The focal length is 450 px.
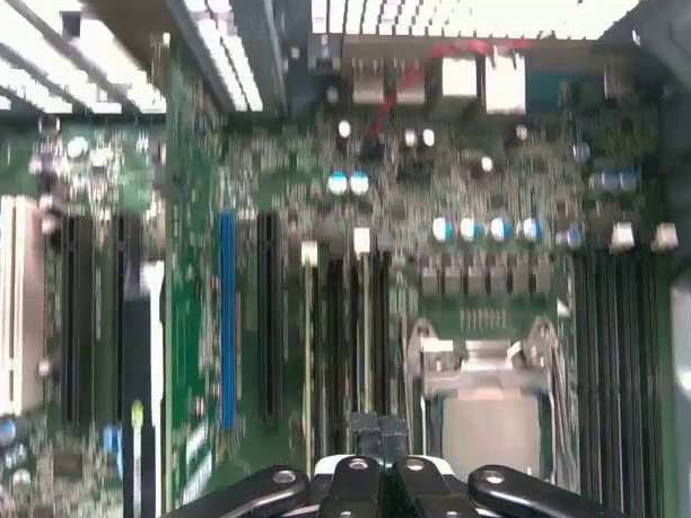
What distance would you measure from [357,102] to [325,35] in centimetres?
3.1

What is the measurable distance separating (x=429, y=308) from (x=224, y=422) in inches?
4.05

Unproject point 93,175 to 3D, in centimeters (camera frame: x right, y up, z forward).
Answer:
(-11.2, 3.7, 19.9)

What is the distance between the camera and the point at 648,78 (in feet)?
0.696

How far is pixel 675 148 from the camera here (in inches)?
7.93

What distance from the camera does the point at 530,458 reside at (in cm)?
19.6

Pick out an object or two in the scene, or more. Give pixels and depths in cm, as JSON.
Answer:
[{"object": "CPU socket", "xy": [487, 406], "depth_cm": 19.6}]

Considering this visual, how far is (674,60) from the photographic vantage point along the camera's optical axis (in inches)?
6.55

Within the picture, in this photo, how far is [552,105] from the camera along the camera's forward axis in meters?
0.212

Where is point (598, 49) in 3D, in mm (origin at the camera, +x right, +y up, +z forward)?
(109, 91, 191)

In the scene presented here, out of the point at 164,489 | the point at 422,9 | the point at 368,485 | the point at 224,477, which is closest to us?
the point at 368,485

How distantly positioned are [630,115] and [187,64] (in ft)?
0.661

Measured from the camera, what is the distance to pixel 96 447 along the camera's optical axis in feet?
0.632

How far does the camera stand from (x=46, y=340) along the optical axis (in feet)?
0.631

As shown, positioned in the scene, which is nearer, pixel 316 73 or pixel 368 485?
pixel 368 485

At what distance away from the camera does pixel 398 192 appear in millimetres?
205

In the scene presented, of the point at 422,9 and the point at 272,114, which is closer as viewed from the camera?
the point at 422,9

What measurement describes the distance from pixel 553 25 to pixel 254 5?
4.71 inches
